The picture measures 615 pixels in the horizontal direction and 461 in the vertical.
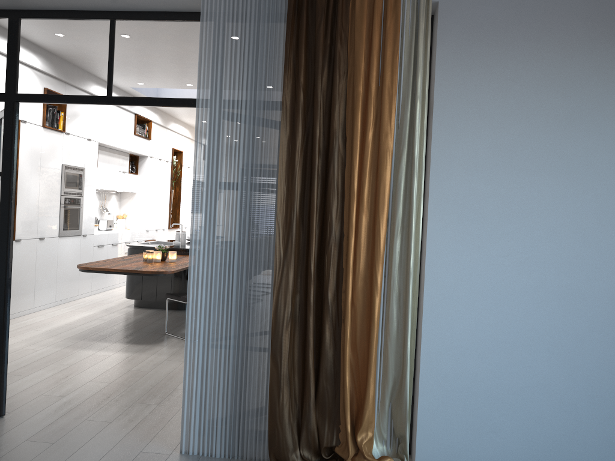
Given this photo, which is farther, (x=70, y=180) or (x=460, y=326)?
(x=70, y=180)

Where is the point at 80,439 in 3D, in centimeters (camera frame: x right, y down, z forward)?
(-139, 137, 327)

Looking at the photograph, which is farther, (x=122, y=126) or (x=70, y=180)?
(x=122, y=126)

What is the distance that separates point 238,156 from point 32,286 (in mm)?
4934

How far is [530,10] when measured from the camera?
299 centimetres

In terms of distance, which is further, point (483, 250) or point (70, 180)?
point (70, 180)

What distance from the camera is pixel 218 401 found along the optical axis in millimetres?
3114

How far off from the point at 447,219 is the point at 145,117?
805 centimetres

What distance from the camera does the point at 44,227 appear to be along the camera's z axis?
698cm

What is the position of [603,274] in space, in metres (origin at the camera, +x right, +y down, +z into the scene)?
(1.65, 0.32, 2.96)

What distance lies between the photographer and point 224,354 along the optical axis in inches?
123

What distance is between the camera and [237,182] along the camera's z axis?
123 inches

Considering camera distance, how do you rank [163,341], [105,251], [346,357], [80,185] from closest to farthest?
[346,357] → [163,341] → [80,185] → [105,251]

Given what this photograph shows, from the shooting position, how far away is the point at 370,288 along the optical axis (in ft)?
9.74

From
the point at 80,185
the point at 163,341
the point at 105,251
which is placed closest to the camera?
the point at 163,341

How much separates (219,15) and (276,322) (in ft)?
5.96

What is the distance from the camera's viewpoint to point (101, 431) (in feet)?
11.1

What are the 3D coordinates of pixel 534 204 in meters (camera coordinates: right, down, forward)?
(1.28, -0.07, 3.00)

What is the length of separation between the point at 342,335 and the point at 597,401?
4.81 feet

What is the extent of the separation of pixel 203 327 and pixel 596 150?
96.6 inches

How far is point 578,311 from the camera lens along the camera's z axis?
2976 mm

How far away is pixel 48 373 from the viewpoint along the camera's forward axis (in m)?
4.46

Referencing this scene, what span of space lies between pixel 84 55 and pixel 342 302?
2308mm
